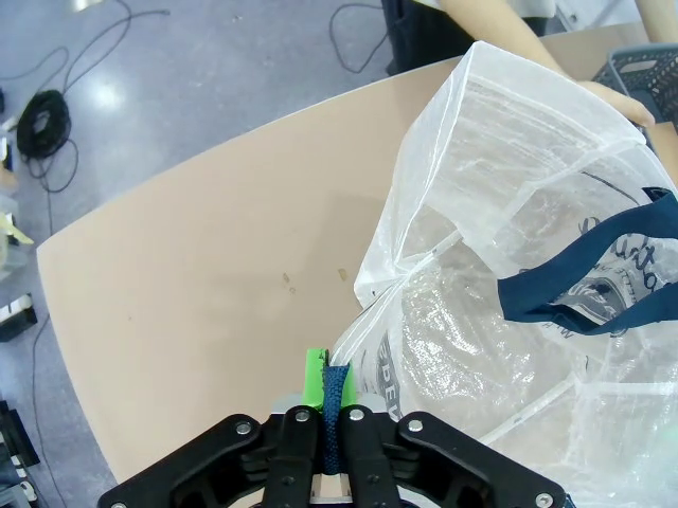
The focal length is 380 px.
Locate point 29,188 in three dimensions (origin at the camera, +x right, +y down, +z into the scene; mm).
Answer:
(-1414, -342, 1390)

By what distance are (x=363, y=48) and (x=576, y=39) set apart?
109.0 cm

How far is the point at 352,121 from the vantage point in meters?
0.406

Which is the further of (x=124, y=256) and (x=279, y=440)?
(x=124, y=256)

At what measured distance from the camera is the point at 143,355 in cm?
39.1

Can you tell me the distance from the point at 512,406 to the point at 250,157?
0.377m

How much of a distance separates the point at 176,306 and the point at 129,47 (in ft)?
5.377

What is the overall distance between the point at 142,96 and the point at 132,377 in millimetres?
1407

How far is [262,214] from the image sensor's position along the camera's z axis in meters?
0.400

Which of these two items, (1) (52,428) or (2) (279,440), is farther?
(1) (52,428)

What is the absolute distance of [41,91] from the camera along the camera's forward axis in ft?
4.695

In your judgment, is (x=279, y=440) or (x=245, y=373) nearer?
(x=279, y=440)

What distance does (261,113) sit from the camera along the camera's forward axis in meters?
1.342

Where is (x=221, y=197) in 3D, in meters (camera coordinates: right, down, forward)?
(-0.118, -0.070, 0.403)

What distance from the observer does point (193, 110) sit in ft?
4.462

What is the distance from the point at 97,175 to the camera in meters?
1.367

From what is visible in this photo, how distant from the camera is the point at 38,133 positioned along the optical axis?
140.5 cm

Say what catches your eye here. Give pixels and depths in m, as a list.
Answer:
- navy strap handle (335,402): 0.116 m
